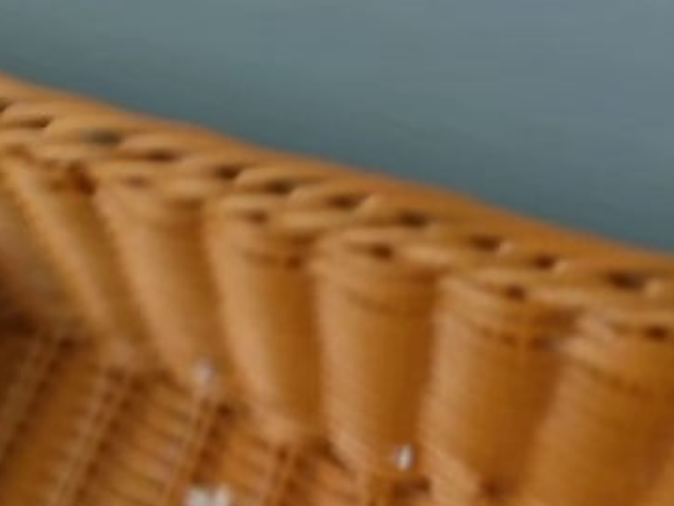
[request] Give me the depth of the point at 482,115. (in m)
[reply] 0.336
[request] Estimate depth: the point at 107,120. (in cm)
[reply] 19.8
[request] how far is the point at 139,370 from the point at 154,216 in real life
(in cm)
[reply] 7.4
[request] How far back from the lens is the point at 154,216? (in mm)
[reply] 206
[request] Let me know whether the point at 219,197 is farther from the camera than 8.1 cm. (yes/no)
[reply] Yes
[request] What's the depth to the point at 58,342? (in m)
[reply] 0.277
